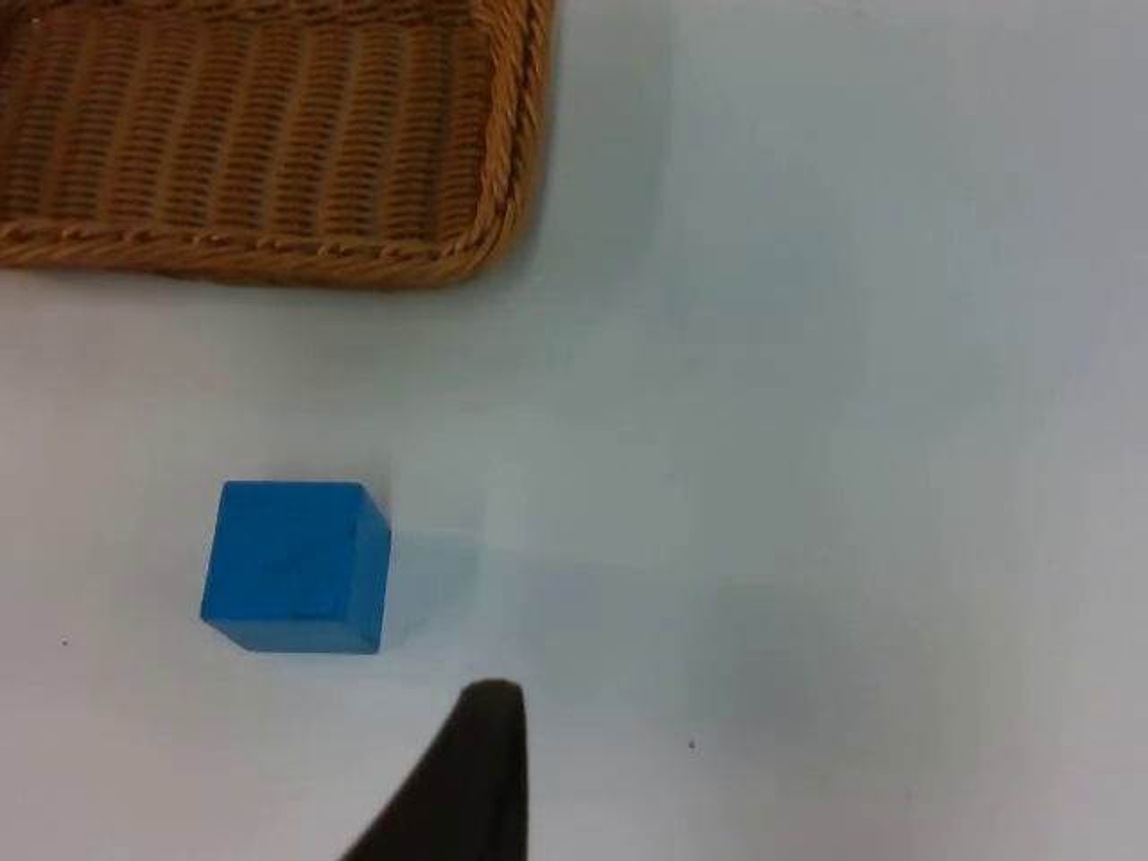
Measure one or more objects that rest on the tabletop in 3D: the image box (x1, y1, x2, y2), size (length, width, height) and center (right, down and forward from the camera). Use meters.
blue cube: [201, 481, 391, 653], [0.051, 0.051, 0.051], [-0.094, 0.052, 0.388] m

